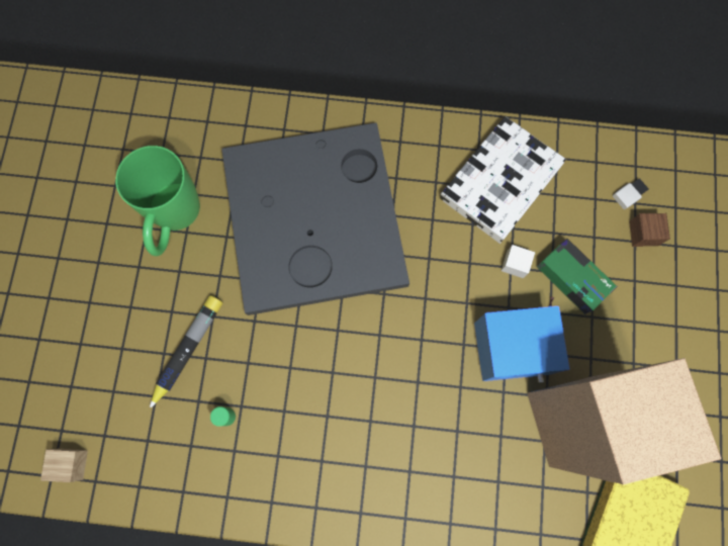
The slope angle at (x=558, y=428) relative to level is 90 degrees.
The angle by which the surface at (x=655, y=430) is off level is 0 degrees.
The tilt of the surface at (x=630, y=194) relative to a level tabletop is 1 degree.
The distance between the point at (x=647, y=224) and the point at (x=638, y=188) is 58 millimetres.
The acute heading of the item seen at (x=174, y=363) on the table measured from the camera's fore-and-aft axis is 28 degrees.
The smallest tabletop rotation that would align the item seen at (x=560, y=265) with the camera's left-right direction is 47 degrees.
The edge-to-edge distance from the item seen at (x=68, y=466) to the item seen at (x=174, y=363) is 83 millimetres.
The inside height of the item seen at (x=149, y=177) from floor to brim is 90 millimetres.
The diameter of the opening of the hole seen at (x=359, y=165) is 44 millimetres.
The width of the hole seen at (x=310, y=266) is 51 millimetres.
